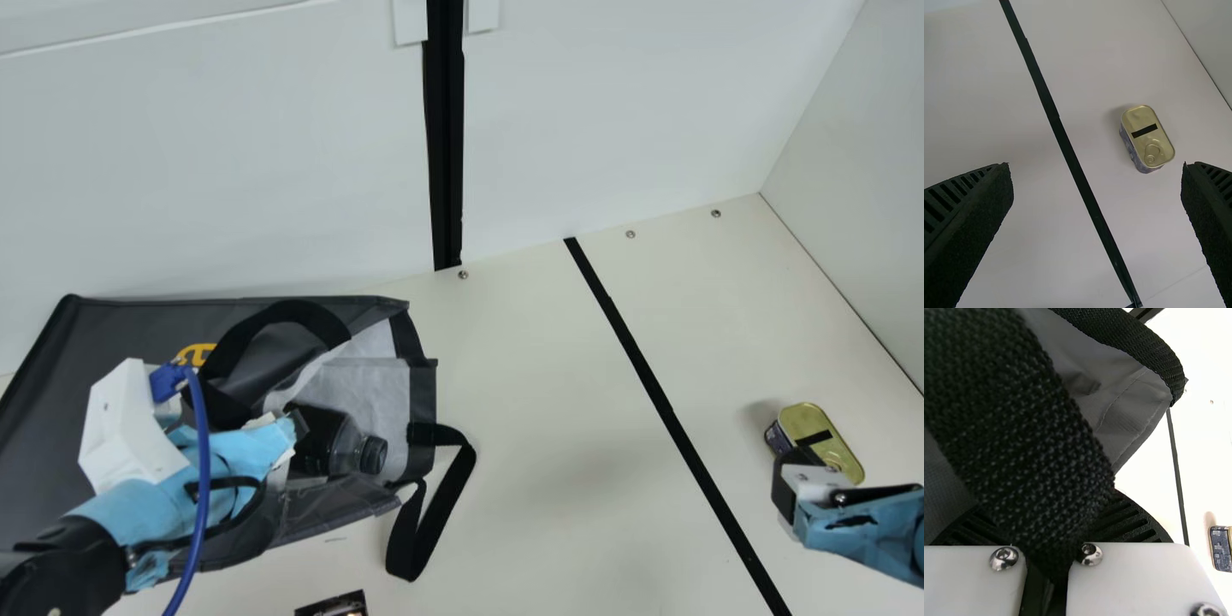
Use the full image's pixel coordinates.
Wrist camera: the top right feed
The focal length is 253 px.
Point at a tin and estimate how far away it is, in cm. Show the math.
Pixel: (1147, 137)
Opposite edges: (1128, 108), (1160, 167)
Size in the image = sqrt((1160 - 1128)**2 + (167 - 108)**2) = 67 px
True size ~ 10.4 cm
Distance = focal length * true size / size in the image = 253 * 10.4 / 67 = 39.3 cm
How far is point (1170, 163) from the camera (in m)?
0.42
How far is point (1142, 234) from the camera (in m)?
0.38
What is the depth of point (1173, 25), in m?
0.52
